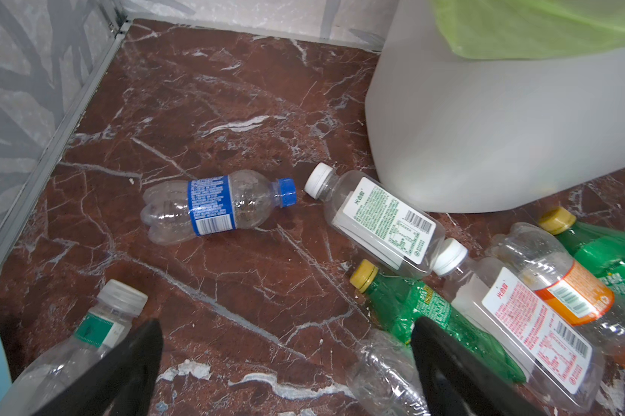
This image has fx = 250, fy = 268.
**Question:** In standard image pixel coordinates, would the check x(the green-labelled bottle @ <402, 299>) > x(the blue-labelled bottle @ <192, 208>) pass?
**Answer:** yes

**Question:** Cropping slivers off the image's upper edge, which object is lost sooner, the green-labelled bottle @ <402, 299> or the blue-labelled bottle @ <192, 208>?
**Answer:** the blue-labelled bottle

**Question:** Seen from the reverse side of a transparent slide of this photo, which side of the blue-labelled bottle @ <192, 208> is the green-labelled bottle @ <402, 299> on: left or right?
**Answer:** left

